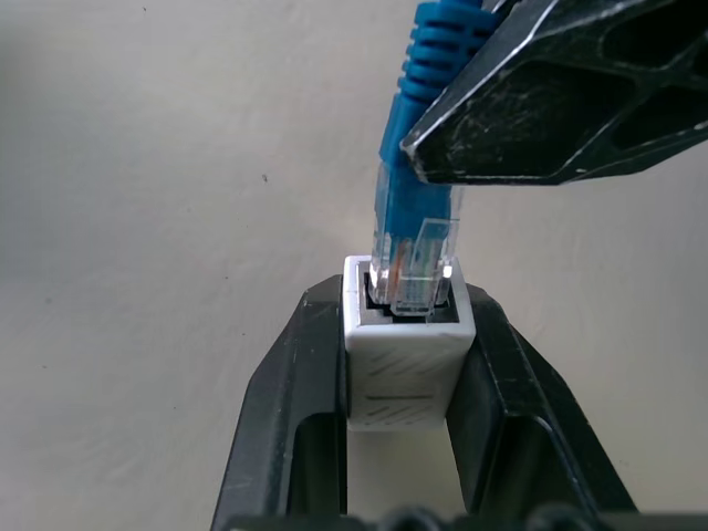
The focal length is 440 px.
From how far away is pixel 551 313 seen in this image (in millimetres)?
120

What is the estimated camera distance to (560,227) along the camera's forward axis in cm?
13.0

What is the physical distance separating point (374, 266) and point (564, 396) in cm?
3.4

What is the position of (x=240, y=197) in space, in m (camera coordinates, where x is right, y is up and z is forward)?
(-0.030, 0.019, 0.116)

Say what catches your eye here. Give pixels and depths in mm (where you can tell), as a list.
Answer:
- white coupler [405, 361]: 72 mm
- clear plug [412, 266]

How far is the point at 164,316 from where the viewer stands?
102 mm

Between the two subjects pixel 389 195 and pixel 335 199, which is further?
pixel 335 199

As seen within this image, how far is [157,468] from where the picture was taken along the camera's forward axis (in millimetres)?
91

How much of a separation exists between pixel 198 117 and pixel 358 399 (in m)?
0.092

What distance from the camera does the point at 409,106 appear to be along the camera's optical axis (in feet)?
0.202

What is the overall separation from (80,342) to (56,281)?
0.053 ft

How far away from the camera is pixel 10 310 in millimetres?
97

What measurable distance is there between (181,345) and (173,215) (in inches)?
1.34

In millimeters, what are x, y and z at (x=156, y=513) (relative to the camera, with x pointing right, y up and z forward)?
(-40, -50, 88)

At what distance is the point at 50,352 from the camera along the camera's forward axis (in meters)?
0.096

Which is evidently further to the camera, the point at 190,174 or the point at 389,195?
the point at 190,174

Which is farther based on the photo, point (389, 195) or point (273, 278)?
point (273, 278)

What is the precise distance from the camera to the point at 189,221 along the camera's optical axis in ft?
0.365
